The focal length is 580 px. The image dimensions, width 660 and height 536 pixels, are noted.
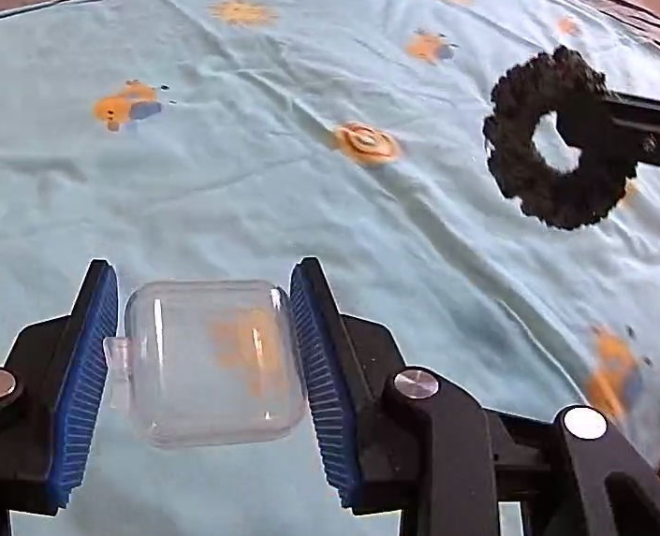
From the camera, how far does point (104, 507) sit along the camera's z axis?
194mm

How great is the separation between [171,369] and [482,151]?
33.1cm

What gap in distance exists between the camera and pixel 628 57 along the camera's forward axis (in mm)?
611

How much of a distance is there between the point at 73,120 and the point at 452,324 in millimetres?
263

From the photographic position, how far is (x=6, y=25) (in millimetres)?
404

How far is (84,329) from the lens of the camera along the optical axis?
9.5 centimetres

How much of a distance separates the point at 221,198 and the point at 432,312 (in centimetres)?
13.3

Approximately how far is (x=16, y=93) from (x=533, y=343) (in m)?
0.366

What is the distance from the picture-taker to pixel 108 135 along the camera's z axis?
335mm

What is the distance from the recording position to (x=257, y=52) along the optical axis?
1.424ft

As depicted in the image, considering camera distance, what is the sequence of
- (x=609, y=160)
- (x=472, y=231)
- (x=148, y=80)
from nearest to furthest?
1. (x=609, y=160)
2. (x=472, y=231)
3. (x=148, y=80)

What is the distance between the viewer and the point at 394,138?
382 millimetres

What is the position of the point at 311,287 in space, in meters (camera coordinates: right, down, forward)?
(-0.004, 0.004, 0.119)

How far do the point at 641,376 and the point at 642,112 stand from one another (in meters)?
0.185

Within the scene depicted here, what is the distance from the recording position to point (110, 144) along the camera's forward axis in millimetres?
330

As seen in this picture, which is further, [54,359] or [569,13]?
[569,13]

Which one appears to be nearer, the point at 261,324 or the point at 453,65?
the point at 261,324

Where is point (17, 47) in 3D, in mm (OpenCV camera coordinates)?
(-246, -169, 383)

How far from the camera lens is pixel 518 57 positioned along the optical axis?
523 millimetres

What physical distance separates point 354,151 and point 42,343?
0.981 ft

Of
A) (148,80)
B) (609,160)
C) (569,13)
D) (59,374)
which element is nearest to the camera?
(59,374)

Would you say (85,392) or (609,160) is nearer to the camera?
(85,392)

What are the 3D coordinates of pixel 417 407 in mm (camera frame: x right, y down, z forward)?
(14, 22, 88)
